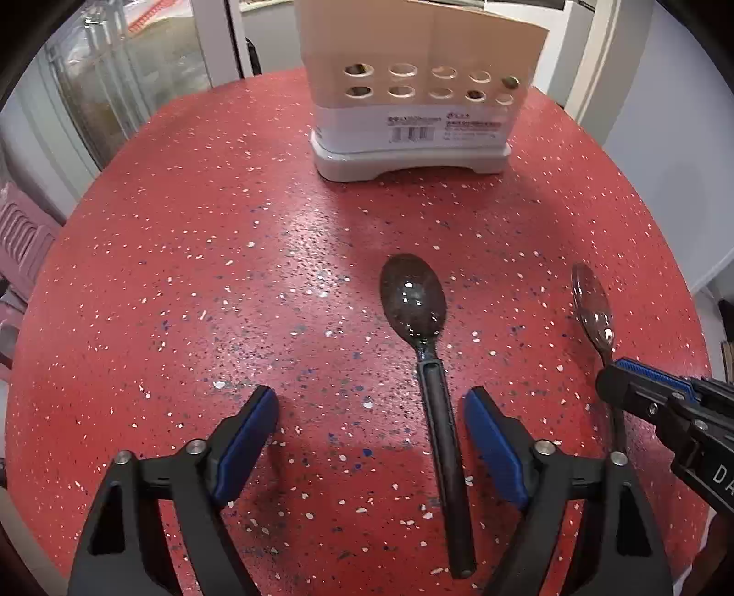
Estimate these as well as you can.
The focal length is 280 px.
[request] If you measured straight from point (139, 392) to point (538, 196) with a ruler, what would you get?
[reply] Around 30.2 centimeters.
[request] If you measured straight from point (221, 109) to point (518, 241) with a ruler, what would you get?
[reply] Around 39.8 centimeters.
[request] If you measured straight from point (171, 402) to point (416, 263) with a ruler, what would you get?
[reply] Around 14.9 centimeters.
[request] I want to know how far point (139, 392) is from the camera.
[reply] 11.5 centimeters, roughly.
